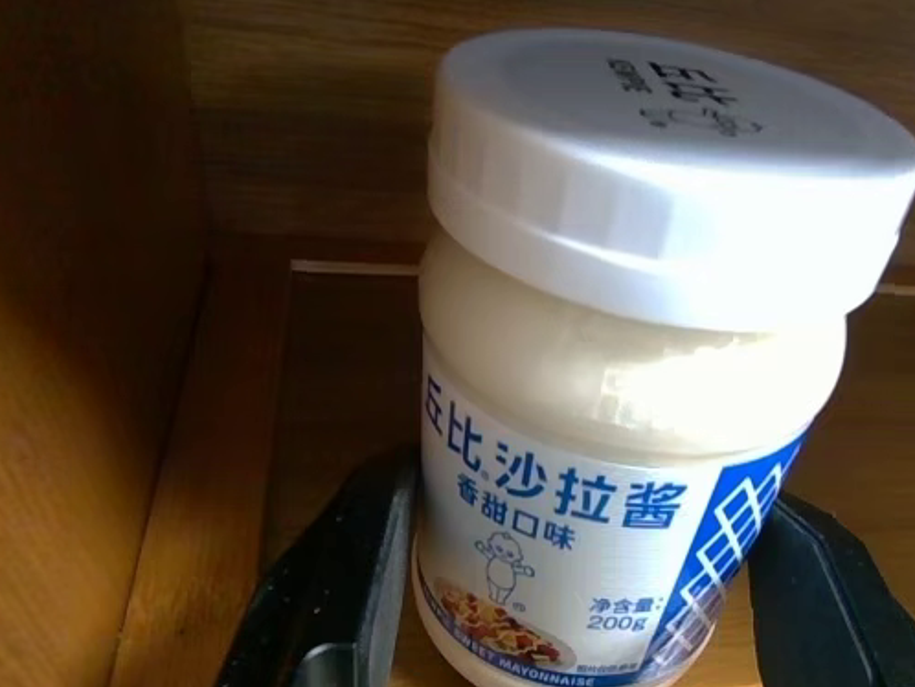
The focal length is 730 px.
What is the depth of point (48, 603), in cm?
8.9
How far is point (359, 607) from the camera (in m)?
0.073
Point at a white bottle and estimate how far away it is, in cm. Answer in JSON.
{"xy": [671, 213], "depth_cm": 6.0}
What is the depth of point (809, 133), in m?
0.072
